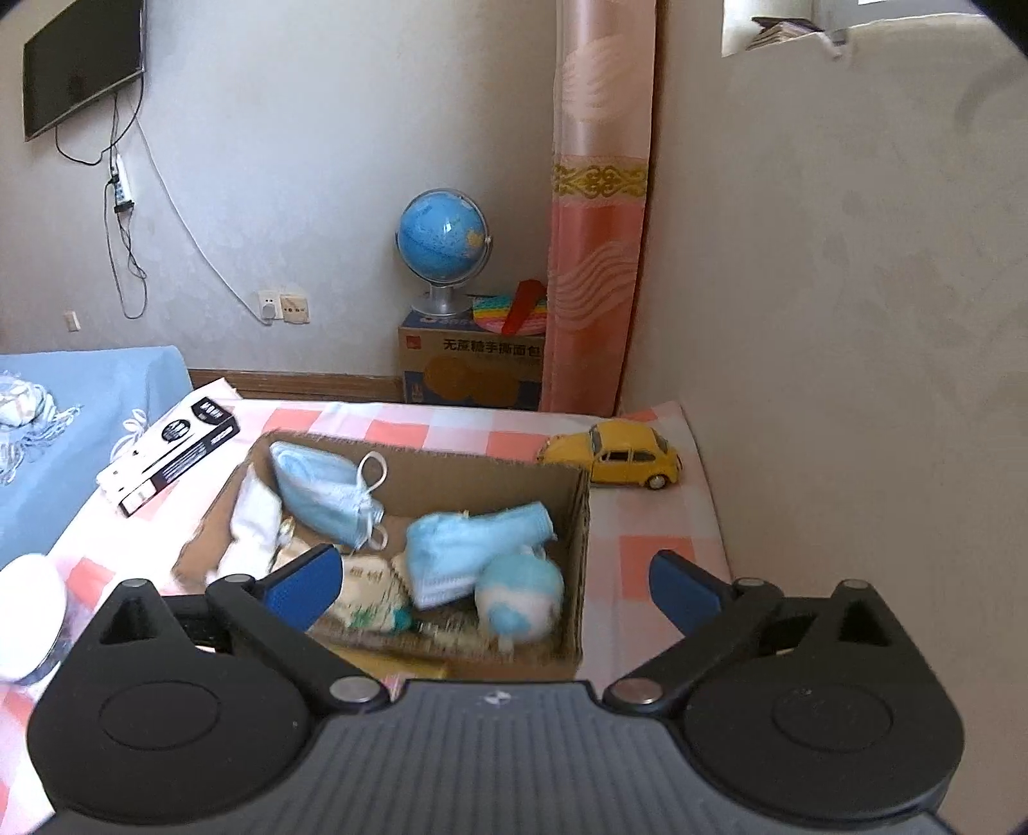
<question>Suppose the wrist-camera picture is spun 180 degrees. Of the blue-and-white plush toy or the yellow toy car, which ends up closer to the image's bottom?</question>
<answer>The yellow toy car</answer>
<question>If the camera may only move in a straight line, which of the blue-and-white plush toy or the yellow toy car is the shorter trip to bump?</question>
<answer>The blue-and-white plush toy</answer>
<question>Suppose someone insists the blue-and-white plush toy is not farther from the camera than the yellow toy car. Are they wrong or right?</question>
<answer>Right</answer>
